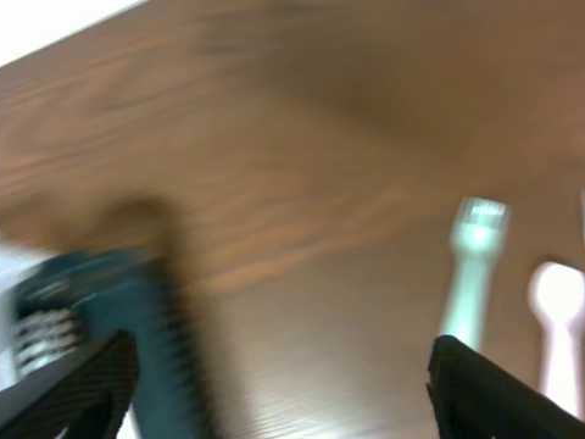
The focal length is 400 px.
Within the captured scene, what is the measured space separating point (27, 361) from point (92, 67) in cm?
31.3

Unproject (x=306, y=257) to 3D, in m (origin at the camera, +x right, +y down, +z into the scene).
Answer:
(0.013, 0.037, 0.379)

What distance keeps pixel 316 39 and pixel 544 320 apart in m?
0.34

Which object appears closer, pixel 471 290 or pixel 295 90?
pixel 471 290

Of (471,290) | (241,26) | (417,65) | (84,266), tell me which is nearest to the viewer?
(84,266)

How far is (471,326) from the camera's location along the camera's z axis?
0.35 meters

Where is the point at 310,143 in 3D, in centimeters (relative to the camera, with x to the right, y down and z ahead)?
(1.7, -7.6, 39.5)

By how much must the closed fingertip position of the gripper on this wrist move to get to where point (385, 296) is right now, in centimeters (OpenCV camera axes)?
(8.8, 3.6, 27.1)

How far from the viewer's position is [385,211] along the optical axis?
0.38m

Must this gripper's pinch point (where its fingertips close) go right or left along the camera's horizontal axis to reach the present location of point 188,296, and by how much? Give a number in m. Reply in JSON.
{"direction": "left", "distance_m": 0.100}

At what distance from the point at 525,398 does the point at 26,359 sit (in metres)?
0.38

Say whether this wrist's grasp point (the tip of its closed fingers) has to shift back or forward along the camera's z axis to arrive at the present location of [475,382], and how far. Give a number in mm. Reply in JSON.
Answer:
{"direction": "back", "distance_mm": 21}

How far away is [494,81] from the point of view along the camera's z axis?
1.252 ft

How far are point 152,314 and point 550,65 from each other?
45.1cm

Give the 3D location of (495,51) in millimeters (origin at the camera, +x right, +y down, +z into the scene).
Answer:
(196, -162, 385)

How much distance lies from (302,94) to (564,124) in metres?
0.25

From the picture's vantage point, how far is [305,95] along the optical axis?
402 mm

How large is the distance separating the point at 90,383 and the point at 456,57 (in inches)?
16.43

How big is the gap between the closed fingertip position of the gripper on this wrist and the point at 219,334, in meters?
0.30

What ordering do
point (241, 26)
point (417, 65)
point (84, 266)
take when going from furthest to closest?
point (241, 26), point (417, 65), point (84, 266)

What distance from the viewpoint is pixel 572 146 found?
364 millimetres

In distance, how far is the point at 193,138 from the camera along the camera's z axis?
411 millimetres

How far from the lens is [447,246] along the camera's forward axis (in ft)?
1.20

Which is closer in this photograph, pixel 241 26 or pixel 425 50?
pixel 425 50

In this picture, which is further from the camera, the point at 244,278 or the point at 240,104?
the point at 240,104

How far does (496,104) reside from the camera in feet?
1.24

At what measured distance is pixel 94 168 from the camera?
0.42 m
